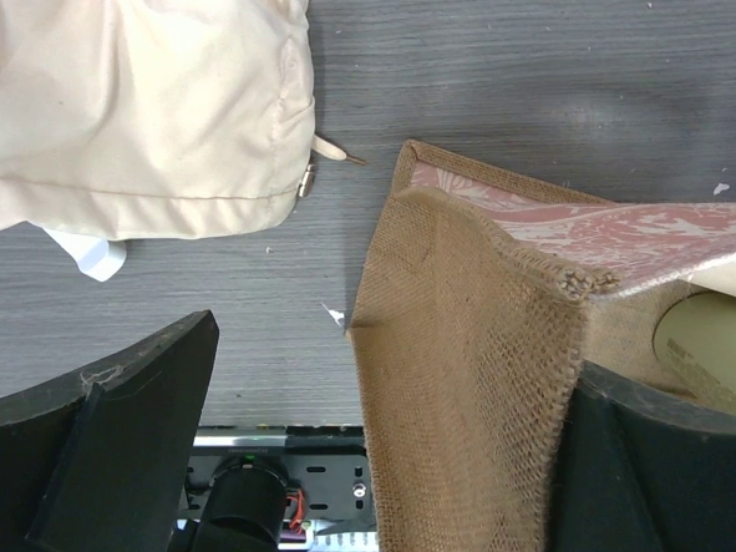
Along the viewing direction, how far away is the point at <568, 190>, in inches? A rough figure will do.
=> 13
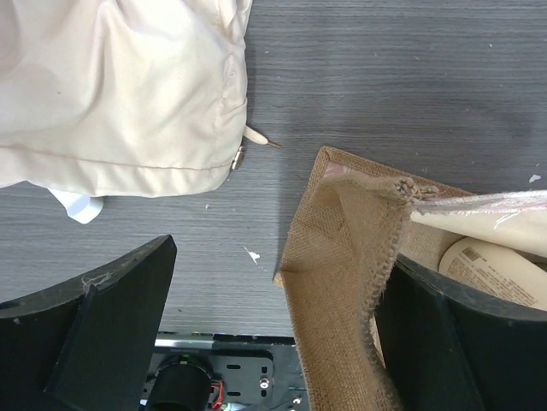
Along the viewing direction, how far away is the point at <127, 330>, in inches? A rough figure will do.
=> 4
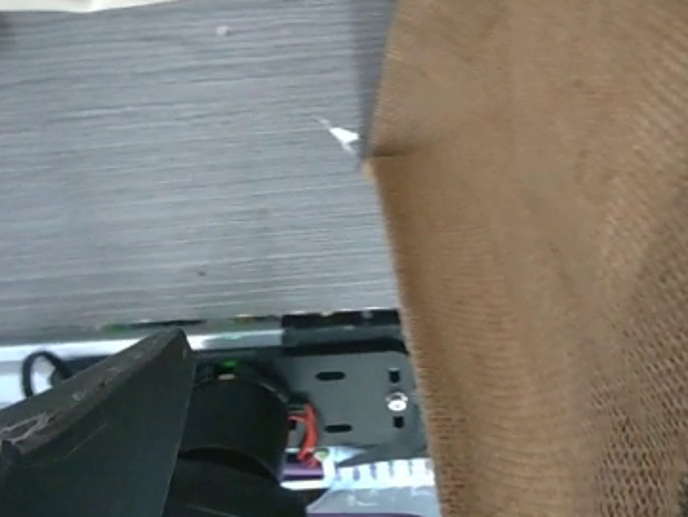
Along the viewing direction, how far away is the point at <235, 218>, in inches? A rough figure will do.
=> 15
